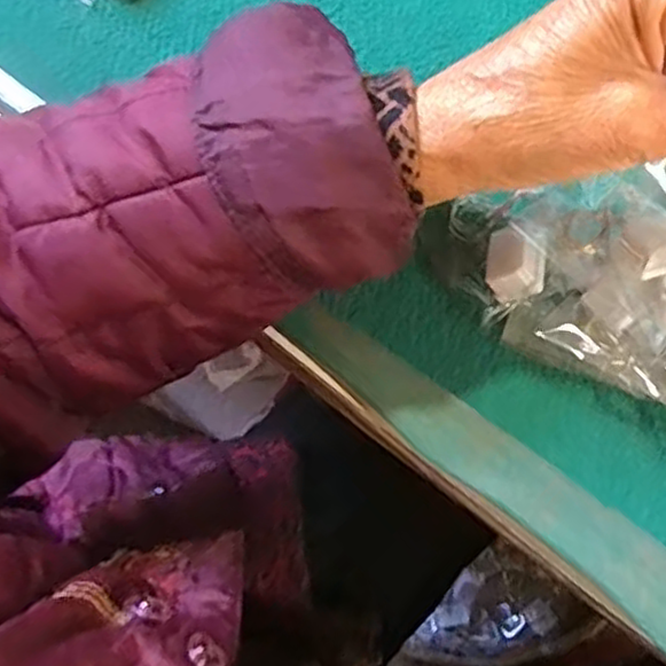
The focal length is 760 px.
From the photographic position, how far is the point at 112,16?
0.354m

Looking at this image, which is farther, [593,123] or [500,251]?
[500,251]

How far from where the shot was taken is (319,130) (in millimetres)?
224

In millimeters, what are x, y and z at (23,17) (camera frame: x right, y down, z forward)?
(-141, -146, 359)

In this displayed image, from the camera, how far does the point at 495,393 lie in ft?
0.945

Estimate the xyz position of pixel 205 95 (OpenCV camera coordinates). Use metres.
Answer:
(-0.040, -0.075, 0.240)

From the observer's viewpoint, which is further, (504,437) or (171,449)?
(171,449)

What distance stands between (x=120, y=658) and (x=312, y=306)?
13.1 cm

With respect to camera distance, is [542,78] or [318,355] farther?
[318,355]

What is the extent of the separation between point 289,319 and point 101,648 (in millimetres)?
125

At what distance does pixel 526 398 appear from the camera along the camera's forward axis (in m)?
0.285

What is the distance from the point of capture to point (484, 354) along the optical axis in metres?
0.292

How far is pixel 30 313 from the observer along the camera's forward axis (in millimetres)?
272

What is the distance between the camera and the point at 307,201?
231mm

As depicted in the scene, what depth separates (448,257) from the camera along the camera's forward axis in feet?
0.980

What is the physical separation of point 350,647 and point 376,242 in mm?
264

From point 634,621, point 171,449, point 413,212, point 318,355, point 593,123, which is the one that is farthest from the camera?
point 171,449

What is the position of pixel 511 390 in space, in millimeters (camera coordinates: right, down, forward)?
(68, 21, 287)

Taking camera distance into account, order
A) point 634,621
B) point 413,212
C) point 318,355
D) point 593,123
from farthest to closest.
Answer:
point 318,355
point 634,621
point 413,212
point 593,123

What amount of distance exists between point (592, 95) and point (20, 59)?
0.885 ft

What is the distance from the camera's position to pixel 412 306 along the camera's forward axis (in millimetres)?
299

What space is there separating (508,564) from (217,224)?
0.548 meters

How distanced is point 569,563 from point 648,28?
18.1 cm
